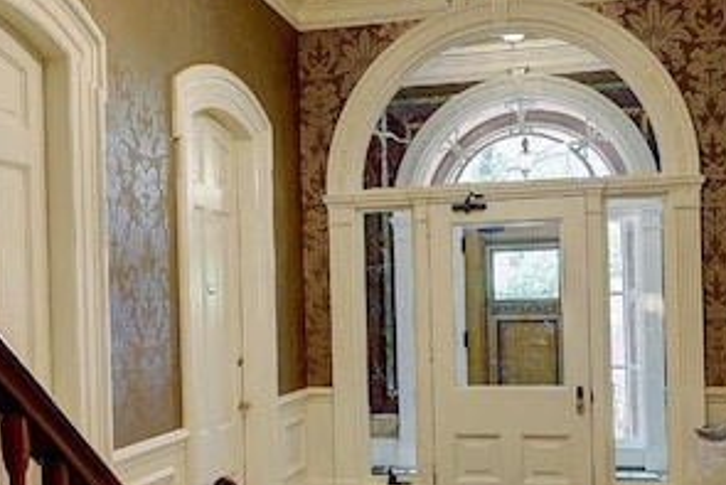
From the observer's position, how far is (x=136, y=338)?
3.82 meters

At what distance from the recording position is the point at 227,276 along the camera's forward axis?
5.11 metres

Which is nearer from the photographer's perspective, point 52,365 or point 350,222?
point 52,365

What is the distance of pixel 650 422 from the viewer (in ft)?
20.3

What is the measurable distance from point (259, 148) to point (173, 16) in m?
1.15

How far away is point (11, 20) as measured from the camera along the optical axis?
316 centimetres

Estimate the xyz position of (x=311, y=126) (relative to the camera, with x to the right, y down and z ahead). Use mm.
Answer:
(-338, -735, 6085)

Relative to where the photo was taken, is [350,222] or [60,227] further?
[350,222]

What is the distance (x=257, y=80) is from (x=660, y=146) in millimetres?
2375

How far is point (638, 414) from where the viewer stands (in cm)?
623

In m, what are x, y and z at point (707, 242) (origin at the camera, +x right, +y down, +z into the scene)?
(1.97, 0.01, 5.54)

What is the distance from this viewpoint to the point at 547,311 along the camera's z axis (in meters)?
5.83

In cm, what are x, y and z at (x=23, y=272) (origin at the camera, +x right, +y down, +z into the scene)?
(-119, 10, 323)

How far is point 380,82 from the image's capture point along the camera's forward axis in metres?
5.96

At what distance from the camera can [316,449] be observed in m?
5.95

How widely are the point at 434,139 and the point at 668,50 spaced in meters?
2.28

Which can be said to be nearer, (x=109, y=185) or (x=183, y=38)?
(x=109, y=185)

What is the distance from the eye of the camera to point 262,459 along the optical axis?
5.24 m

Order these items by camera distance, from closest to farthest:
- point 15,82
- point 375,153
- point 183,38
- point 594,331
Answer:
point 15,82
point 183,38
point 594,331
point 375,153

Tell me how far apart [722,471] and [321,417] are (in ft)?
7.74

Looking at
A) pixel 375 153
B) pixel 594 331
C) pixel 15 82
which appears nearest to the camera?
pixel 15 82

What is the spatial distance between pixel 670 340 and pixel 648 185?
0.91 m

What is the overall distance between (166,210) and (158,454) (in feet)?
3.50
